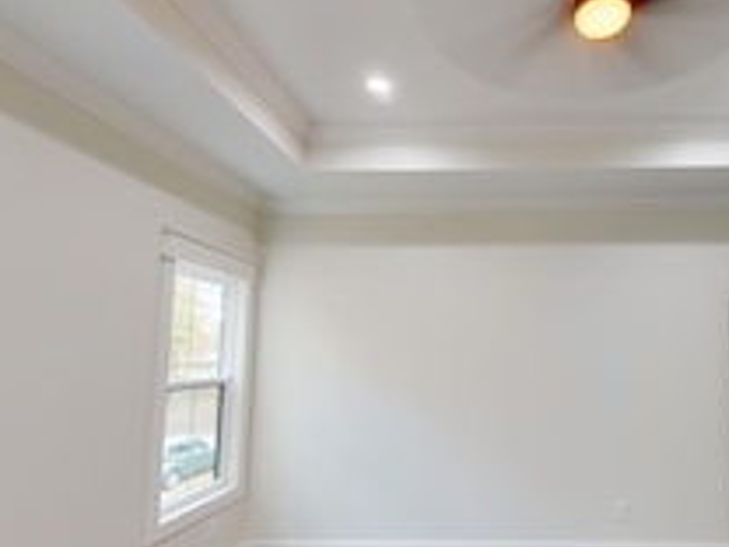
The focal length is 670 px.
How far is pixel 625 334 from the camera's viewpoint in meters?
4.30

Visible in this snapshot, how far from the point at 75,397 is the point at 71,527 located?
524 millimetres

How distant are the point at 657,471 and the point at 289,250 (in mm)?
2964

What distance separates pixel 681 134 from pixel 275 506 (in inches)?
140

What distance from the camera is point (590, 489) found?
4195 millimetres

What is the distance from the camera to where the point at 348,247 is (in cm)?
481

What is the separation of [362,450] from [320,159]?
1958mm

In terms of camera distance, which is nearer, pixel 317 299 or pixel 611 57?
pixel 611 57

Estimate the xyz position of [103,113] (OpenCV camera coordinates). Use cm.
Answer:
(-104, -67, 323)

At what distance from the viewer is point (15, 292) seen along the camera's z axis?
2711 millimetres

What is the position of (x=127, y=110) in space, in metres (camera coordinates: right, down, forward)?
(-0.97, -0.71, 3.34)

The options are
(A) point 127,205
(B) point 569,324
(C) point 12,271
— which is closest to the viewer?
(C) point 12,271

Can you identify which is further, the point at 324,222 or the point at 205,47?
the point at 324,222

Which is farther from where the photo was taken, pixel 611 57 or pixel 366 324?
pixel 366 324

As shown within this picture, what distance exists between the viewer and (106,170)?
10.7 ft

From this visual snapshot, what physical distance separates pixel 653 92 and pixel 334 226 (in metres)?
2.38

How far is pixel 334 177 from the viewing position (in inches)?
167

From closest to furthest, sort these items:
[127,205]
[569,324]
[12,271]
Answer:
[12,271] < [127,205] < [569,324]

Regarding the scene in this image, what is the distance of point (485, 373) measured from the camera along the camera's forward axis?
4475 mm

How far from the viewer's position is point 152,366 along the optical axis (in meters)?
3.56

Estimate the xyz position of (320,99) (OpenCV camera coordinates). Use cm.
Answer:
(-14, -91, 376)

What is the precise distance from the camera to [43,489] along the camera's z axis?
9.19 ft

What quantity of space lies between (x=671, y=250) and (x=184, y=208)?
3103 millimetres
